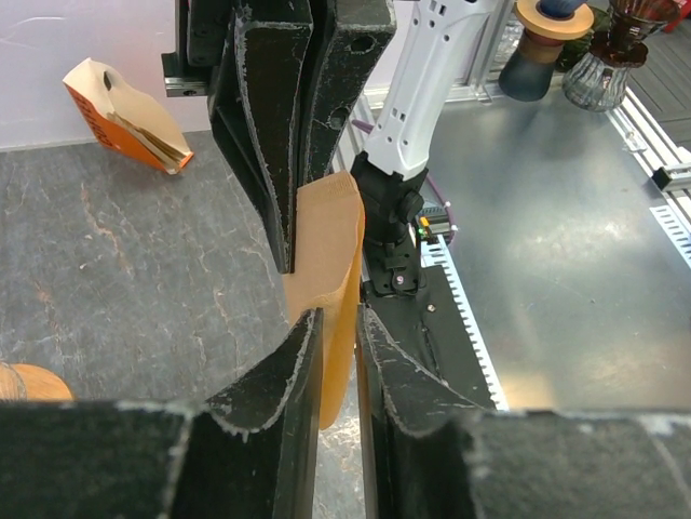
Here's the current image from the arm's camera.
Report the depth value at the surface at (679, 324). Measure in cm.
60.6

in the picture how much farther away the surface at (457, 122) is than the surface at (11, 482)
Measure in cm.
76.2

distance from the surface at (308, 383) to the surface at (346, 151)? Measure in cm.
67.1

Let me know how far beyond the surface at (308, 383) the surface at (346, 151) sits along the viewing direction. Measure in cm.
64.2

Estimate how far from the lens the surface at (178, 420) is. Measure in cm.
3.3

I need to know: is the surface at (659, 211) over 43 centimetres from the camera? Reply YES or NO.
YES

